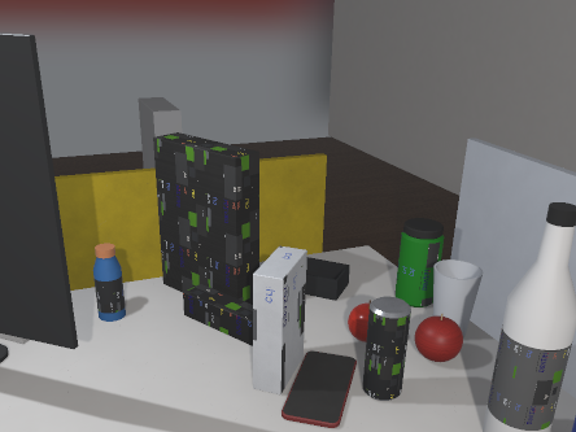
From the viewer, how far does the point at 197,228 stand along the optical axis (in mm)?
1006

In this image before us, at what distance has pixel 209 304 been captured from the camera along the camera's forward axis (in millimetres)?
956

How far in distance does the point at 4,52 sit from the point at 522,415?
678 mm

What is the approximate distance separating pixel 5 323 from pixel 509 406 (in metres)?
0.61

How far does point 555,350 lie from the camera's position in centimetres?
65.3

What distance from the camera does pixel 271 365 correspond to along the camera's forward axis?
2.610ft

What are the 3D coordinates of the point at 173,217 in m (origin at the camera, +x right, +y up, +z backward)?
(-0.195, -0.003, -1.040)

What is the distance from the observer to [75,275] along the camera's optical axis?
132.1 cm

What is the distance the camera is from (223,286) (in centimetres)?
100.1

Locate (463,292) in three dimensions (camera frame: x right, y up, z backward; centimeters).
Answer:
(26.3, -11.5, -90.8)

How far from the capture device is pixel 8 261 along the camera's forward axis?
0.71 meters

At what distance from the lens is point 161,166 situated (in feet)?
3.36
